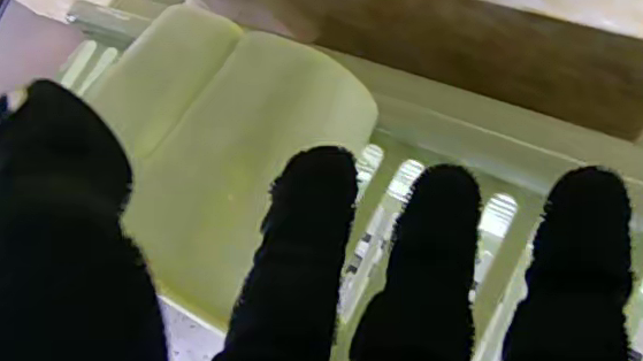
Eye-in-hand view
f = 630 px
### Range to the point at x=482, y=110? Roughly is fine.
26 centimetres

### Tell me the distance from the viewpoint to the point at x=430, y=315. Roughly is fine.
11 centimetres

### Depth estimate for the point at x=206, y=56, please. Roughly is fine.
25 centimetres

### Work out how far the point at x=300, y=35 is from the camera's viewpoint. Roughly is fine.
44 centimetres

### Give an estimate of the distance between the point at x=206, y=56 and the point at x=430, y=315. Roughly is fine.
17 centimetres

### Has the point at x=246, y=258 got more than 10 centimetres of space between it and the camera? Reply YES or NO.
YES

